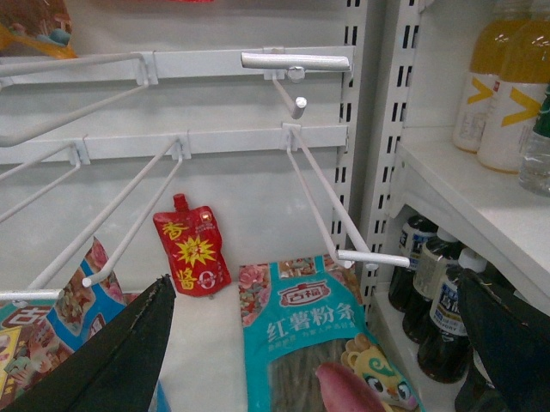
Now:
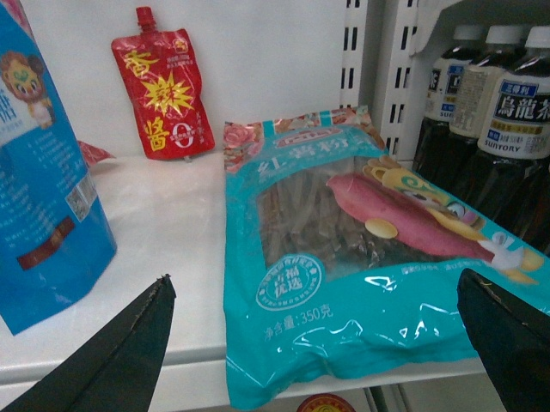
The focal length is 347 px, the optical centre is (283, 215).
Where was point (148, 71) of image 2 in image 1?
[180, 235]
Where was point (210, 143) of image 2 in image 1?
[227, 281]
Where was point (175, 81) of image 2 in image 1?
[201, 240]
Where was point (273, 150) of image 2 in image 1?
[278, 308]
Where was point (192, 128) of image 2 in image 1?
[214, 274]
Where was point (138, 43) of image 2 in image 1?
[174, 217]
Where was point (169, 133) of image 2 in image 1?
[197, 279]
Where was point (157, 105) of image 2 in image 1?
[187, 259]
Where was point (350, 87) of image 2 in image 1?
[338, 232]
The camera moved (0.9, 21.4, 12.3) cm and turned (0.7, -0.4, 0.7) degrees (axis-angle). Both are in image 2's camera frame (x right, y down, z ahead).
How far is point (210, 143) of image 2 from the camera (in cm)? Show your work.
In image 1: (227, 281)
Lens distortion: small
With the camera's turn undone = (227, 281) rotated by (-0.7, 0.4, -0.7) degrees = (230, 286)
Parallax in y = 286 − 143 = 143 px
Pixels from centre = 286 − 215 = 71 px
Depth = (focal length × move down − pixels from centre × move ahead) ÷ parallax = (347 × 21.4 − 71 × 12.3) ÷ 143 = (7425.8 − 873.3) ÷ 143 = 6552.5 ÷ 143 = 45.8 cm
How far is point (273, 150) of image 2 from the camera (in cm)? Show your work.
In image 1: (278, 308)
Lens distortion: small
With the camera's turn undone = (278, 308) rotated by (-0.7, 0.4, -0.7) degrees = (282, 313)
Parallax in y = 313 − 150 = 163 px
Pixels from centre = 313 − 215 = 98 px
Depth = (focal length × move down − pixels from centre × move ahead) ÷ parallax = (347 × 21.4 − 98 × 12.3) ÷ 163 = (7425.8 − 1205.4) ÷ 163 = 6220.4 ÷ 163 = 38.2 cm
